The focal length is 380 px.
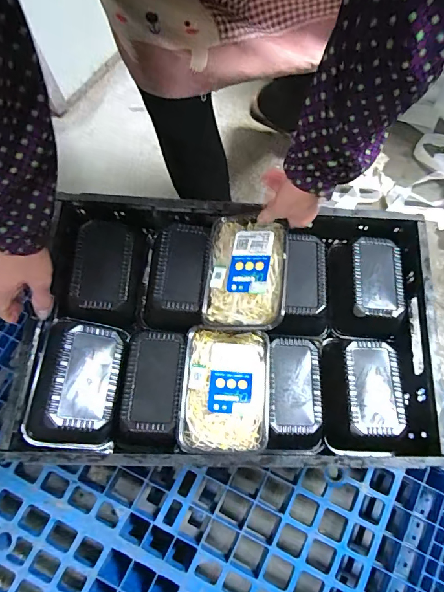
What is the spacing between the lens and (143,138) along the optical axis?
1160 mm

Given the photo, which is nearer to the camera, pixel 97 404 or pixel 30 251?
pixel 30 251

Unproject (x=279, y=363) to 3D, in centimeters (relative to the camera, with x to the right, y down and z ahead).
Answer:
(8.6, 10.2, 55.4)

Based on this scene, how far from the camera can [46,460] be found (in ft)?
1.60

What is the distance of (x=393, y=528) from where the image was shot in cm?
69.3

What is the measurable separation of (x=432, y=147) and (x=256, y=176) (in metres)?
0.50

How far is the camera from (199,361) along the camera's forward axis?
54.6 centimetres

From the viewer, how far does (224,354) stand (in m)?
0.55

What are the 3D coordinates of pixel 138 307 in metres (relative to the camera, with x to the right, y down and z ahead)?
(-0.136, 0.021, 0.633)

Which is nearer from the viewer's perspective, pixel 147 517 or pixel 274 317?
pixel 274 317

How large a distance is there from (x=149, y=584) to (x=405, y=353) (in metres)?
0.59

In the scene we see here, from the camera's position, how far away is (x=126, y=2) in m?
0.47

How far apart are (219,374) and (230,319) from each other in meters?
0.08

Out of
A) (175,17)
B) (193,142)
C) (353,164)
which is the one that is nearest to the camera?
(353,164)

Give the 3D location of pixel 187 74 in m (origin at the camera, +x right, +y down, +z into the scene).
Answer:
(-0.045, -0.294, 0.528)

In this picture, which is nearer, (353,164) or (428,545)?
(353,164)

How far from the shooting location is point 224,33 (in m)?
0.51

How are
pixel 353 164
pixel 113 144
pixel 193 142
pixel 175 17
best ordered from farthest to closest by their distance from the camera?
pixel 113 144 → pixel 193 142 → pixel 175 17 → pixel 353 164

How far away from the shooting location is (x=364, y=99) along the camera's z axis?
0.36 metres

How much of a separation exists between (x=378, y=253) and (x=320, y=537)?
516 millimetres

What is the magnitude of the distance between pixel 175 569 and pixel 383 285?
0.60 meters

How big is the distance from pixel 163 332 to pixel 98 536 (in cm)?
40.3

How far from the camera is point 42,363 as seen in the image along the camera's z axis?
55.2 centimetres
